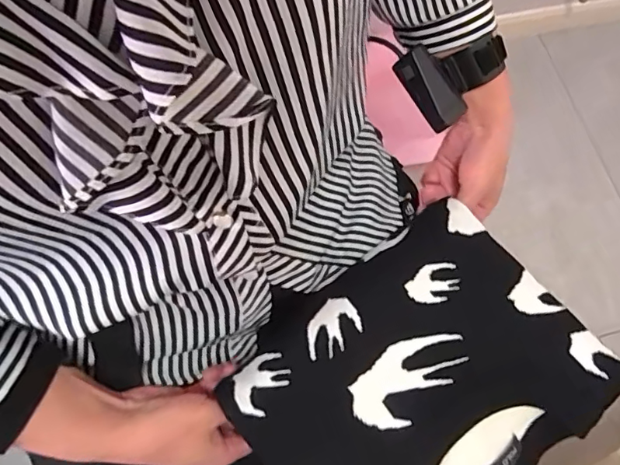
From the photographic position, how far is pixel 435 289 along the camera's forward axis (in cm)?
39.4

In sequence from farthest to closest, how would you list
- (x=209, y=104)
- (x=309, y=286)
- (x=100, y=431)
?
(x=309, y=286)
(x=100, y=431)
(x=209, y=104)

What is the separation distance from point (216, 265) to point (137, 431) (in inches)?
6.32

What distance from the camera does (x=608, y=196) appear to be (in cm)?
105.9

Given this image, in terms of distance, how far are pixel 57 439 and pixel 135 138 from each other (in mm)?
253

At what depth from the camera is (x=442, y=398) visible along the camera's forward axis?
0.47 m

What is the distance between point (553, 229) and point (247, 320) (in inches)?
33.60

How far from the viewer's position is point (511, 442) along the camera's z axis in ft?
1.23

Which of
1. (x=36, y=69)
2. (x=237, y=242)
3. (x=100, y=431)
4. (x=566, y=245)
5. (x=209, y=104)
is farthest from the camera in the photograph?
(x=566, y=245)

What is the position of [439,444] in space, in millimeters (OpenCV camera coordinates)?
(120, 196, 449)

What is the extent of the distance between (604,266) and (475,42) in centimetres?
81.5

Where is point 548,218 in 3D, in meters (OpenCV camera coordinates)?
(0.528, -0.032, 1.047)

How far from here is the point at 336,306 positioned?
40.5 cm

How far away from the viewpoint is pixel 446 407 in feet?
1.51

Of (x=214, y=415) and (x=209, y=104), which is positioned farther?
(x=214, y=415)

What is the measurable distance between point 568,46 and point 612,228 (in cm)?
54.2

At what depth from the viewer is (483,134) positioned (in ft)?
1.44

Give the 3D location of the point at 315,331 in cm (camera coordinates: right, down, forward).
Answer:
(0.6, 7.9, 40.4)

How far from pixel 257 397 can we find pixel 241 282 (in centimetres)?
9.1

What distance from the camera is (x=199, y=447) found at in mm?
409

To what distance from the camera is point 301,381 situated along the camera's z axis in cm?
40.3

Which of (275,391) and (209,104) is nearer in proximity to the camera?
(209,104)

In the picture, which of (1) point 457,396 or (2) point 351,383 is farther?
(1) point 457,396
